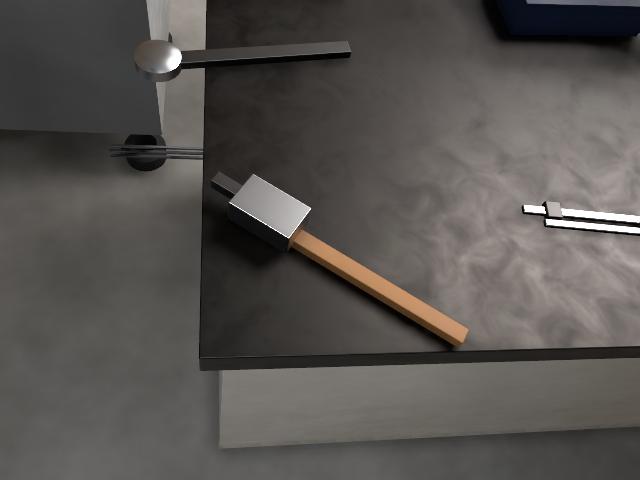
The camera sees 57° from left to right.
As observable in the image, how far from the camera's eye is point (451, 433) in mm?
1480

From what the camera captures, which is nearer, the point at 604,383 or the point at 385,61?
the point at 385,61

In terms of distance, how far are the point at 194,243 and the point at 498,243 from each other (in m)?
1.043

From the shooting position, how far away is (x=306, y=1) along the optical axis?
1.002 meters

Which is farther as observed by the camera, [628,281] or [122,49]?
[122,49]

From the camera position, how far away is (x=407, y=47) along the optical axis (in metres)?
0.986

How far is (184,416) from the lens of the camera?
1.440 metres

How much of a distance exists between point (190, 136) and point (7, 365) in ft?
2.737

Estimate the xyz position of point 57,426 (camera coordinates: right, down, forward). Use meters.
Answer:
(-0.617, 0.438, 1.384)

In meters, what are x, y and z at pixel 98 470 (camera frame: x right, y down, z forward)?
(-0.509, 0.529, 1.353)

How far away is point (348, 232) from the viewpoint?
2.598 feet

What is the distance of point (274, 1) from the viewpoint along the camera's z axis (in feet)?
3.246

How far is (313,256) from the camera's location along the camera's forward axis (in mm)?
754

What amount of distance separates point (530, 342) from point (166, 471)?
97.2 cm

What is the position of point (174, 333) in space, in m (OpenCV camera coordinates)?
(-0.379, 0.244, 1.537)

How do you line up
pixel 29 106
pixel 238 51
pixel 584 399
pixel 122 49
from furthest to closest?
pixel 29 106
pixel 122 49
pixel 584 399
pixel 238 51

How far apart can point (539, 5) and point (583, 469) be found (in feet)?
3.852

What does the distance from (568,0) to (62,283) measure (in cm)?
133.8

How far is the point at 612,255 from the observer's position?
0.843 metres

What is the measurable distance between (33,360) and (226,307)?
967mm

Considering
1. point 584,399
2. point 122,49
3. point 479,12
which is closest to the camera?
point 479,12

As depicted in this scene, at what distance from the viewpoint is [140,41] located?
134.4 centimetres
